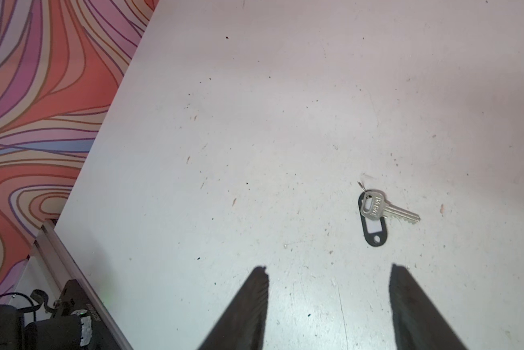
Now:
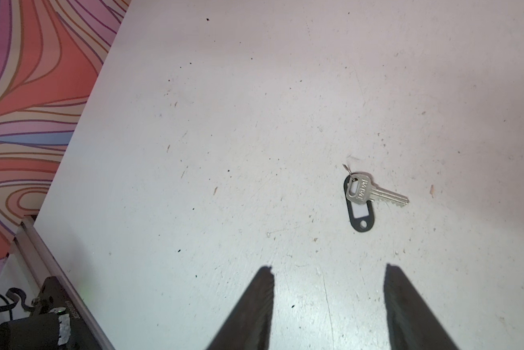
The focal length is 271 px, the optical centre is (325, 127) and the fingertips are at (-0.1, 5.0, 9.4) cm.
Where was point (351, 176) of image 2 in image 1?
[365, 193]
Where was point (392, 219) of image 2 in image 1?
[404, 235]
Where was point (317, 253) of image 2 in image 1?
[333, 265]
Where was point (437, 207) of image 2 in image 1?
[446, 226]
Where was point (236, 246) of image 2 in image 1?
[254, 256]
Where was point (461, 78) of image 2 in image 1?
[469, 105]
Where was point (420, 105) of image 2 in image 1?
[430, 129]
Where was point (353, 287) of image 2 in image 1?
[367, 299]
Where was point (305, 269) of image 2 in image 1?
[321, 280]
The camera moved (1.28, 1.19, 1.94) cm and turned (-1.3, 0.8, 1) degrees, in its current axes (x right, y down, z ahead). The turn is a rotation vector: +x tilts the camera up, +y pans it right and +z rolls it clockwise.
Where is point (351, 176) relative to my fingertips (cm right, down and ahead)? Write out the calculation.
Same point in image 1: (365, 193)
Lens distortion: small
Corrected for the turn = (365, 193) rotated by (1.3, -0.8, -1) degrees = (362, 186)
Shift in x = 362 - 351 = 11 px
Pixels from centre = 362 - 325 = 37 px
Depth = (focal length * move right - pixels from centre * move ahead) / shift = (271 * 1.28 - 37 * 1.94) / 11 = (346.88 - 71.78) / 11 = 275.1 / 11 = 25.0 cm
Right of the camera ≈ 2.4 cm
Down from the camera ≈ 4.3 cm
Offset = (right, down, depth) - fingertips = (2.4, 4.3, 25.0) - (-0.1, 5.0, 9.4) = (2.5, -0.7, 15.6) cm
Would closing now pinch that exact spot? no
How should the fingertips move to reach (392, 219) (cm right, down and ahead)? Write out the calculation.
Same point in image 1: (404, 235)
Lens distortion: small
Corrected for the turn = (404, 235) rotated by (1.3, -0.8, -1) degrees = (401, 226)
Shift in x = 401 - 392 = 9 px, too small to triangulate
Depth ≈ 22.8 cm
Right of the camera ≈ 5.7 cm
Down from the camera ≈ 7.3 cm
Offset = (right, down, depth) - fingertips = (5.7, 7.3, 22.8) - (-0.1, 5.0, 9.4) = (5.8, 2.3, 13.4) cm
Would closing now pinch that exact spot? no
